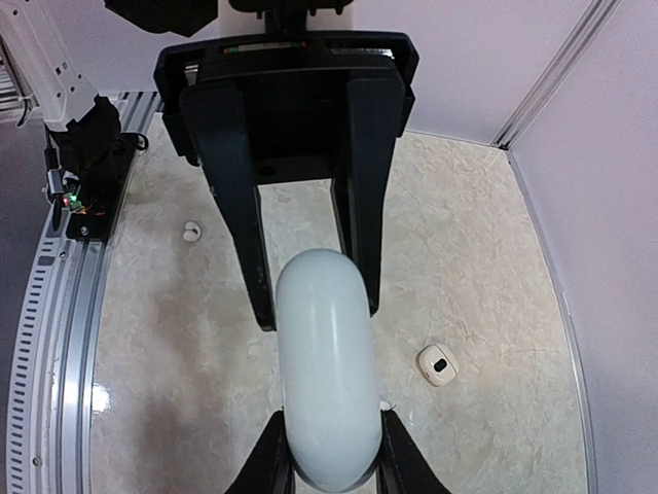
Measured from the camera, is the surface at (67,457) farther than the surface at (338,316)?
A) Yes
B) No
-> A)
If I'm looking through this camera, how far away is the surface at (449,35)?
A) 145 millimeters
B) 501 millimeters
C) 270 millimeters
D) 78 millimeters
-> B)
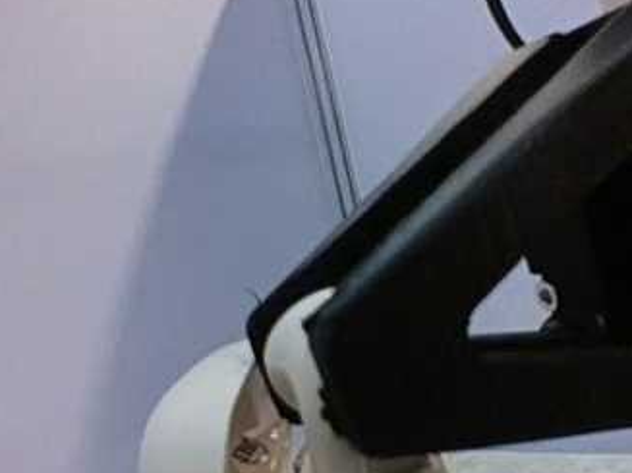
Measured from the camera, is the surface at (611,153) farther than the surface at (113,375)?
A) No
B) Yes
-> A)
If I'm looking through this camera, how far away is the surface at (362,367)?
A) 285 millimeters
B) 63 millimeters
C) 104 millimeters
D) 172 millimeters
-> B)
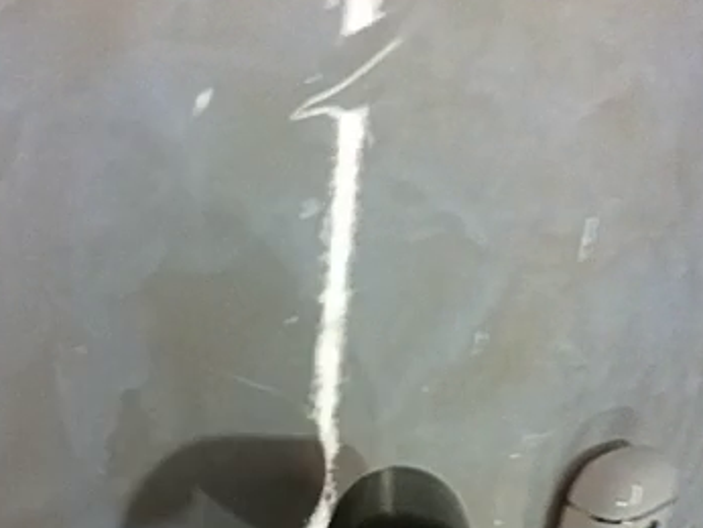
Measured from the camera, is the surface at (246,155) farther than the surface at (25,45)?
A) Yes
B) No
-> A)
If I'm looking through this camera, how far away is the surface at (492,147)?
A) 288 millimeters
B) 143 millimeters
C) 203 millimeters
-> B)
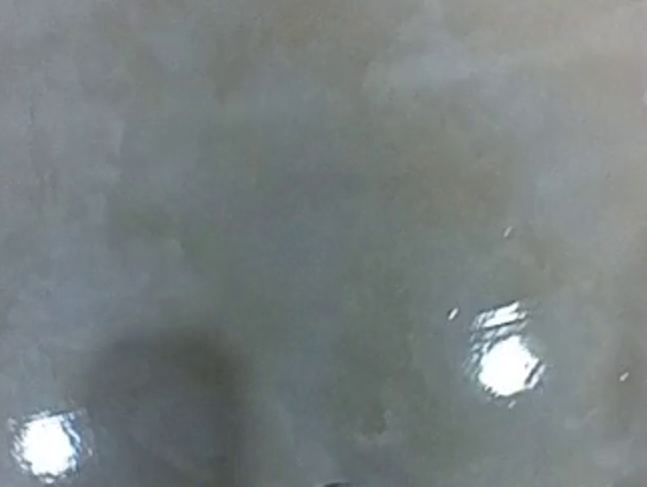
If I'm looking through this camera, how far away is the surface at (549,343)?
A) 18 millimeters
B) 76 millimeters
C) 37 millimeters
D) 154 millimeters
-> D)
